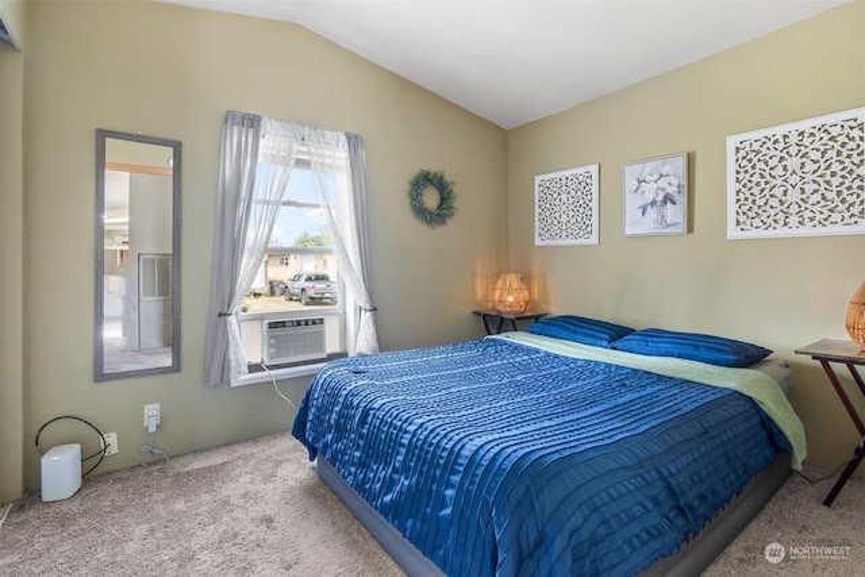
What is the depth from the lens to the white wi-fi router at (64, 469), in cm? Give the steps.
Opposite edges: (62, 444), (62, 500)
Physical size across the view ≈ 28.2 cm
Apparent size = 500 - 444 = 56 px
Focal length ≈ 430 px
Distance = focal length × physical size / apparent size = 430 × 28.2 / 56 = 216.5 cm
